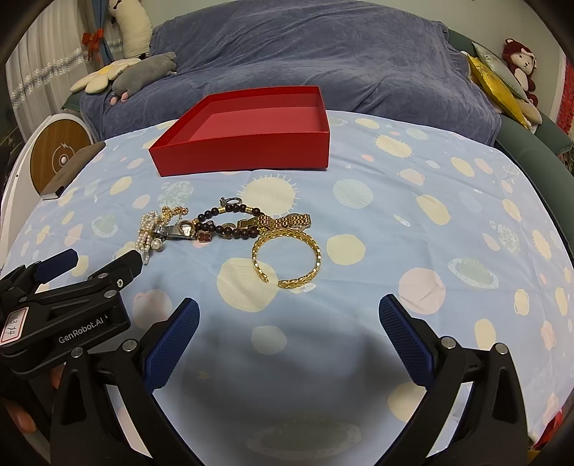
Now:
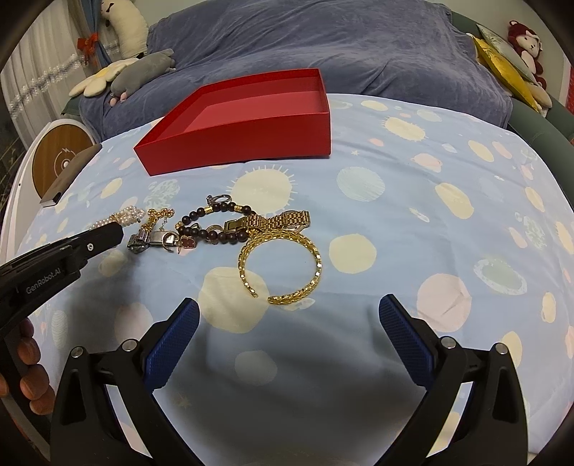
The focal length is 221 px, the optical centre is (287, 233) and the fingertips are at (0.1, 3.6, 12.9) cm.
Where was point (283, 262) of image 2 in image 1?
[289, 254]
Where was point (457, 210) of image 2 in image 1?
[435, 217]
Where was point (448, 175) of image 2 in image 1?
[430, 188]
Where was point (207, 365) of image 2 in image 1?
[225, 340]
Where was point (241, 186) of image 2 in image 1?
[250, 191]
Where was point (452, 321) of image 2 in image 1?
[429, 305]
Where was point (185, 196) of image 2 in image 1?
[199, 197]
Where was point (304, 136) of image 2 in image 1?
[305, 151]
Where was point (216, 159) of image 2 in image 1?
[226, 166]
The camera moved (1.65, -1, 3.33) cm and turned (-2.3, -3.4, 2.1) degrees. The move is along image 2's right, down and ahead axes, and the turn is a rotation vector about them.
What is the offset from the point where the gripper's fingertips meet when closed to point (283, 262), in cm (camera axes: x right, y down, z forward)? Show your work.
Same point in image 1: (289, 254)
Lens distortion: small
Without the rotation = (289, 254) rotated by (2.3, 3.4, -2.1) degrees = (303, 245)
Disparity in x = 303 - 283 = 20 px
Pixels from centre = 303 - 287 = 16 px
Depth = (focal length * move right - pixels from centre * move ahead) / disparity = (221 * 1.65 - 16 * 3.33) / 20 = (364.65 - 53.28) / 20 = 311.37 / 20 = 15.6 cm
Right of the camera = (x - centre x) * depth / focal length = (283 - 287) * 15.6 / 221 = -0.3 cm
Down from the camera = (y - centre y) * depth / focal length = (262 - 233) * 15.6 / 221 = 2.0 cm
Offset = (right, down, depth) - fingertips = (-0.3, 2.0, 15.6) - (0.1, 3.6, 12.9) = (-0.4, -1.6, 2.7) cm
Between the fingers? no
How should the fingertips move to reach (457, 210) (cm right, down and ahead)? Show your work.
Same point in image 1: (435, 217)
Lens distortion: too large to triangulate
Depth by eye ≈ 16.5 cm
Right of the camera ≈ 16.3 cm
Down from the camera ≈ -2.2 cm
Offset = (right, down, depth) - fingertips = (16.3, -2.2, 16.5) - (0.1, 3.6, 12.9) = (16.2, -5.8, 3.6) cm
Between the fingers? no
